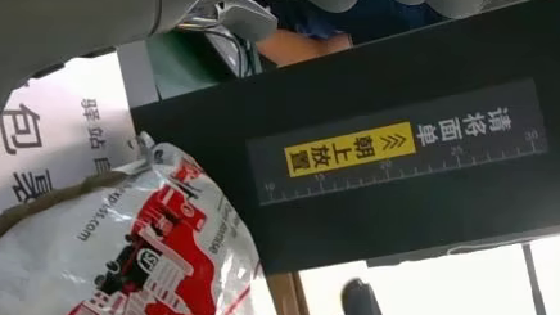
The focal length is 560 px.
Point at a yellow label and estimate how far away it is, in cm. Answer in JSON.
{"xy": [370, 145], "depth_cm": 37.5}
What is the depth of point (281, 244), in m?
0.40
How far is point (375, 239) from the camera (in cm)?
38.0
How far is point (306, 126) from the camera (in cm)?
38.5
